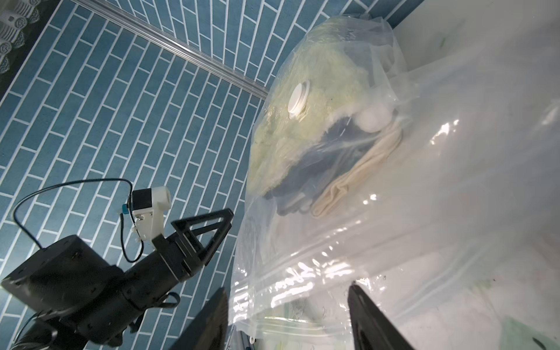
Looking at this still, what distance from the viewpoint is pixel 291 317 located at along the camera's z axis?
389mm

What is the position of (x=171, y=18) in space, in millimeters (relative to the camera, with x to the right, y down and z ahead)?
(-335, -459, 594)

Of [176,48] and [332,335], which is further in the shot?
[176,48]

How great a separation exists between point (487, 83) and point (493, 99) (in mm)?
22

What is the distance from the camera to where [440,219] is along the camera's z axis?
20.0cm

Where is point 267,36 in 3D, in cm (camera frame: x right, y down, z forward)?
(-4.3, -37.8, 55.0)

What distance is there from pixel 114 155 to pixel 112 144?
0.03 metres

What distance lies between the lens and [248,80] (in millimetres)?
757

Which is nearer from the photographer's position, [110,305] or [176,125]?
[110,305]

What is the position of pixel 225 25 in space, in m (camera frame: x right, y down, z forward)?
(-0.162, -0.413, 0.559)

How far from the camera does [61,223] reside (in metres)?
0.57

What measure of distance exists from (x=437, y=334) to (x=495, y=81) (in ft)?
0.76

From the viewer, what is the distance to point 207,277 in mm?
694

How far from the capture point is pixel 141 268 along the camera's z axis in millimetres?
253

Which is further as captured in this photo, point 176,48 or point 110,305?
point 176,48

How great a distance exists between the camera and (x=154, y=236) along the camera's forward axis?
0.27 m

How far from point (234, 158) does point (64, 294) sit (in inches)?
22.52

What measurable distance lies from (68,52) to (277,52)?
0.63 metres

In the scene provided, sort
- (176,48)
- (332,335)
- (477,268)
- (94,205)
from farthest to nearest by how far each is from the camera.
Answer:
(176,48) > (94,205) > (332,335) > (477,268)

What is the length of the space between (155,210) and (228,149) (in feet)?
1.59

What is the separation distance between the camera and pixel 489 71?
203mm

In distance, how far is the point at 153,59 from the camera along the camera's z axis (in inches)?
26.43

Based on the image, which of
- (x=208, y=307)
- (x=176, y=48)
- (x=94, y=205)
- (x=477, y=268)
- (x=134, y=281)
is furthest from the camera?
(x=176, y=48)
